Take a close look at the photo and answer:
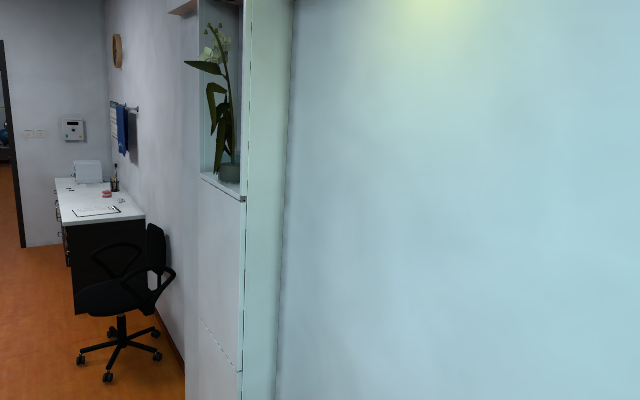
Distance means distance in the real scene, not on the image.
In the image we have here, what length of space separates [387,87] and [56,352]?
2.982 m

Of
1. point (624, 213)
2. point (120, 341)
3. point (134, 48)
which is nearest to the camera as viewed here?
point (624, 213)

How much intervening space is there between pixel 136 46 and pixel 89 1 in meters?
1.778

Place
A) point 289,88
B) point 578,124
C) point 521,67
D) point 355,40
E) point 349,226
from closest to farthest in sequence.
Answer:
point 578,124 → point 521,67 → point 355,40 → point 349,226 → point 289,88

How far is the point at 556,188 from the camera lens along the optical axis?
0.624 metres

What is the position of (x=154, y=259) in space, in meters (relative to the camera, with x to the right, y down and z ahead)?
(-1.126, 0.405, 2.756)

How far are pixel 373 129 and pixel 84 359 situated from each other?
268.0cm

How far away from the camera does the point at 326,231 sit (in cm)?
115.6

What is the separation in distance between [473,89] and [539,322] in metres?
0.413

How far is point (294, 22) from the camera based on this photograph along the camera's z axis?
1210 millimetres

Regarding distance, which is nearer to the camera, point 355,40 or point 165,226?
point 355,40

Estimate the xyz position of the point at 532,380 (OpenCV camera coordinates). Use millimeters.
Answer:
(357, 303, 680)

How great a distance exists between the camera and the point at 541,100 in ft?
2.074

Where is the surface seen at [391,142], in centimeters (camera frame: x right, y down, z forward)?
(16.1, -12.9, 91.2)

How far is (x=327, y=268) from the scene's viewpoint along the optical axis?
45.92 inches

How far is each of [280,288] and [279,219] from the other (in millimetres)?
255

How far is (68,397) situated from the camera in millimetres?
2372

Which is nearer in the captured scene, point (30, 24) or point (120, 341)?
point (120, 341)

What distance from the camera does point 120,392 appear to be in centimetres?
243.9

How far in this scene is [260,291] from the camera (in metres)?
1.378

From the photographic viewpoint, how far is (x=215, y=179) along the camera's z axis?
147.3 centimetres

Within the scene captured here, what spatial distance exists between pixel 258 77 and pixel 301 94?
13.5 centimetres

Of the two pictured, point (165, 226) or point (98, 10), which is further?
point (98, 10)
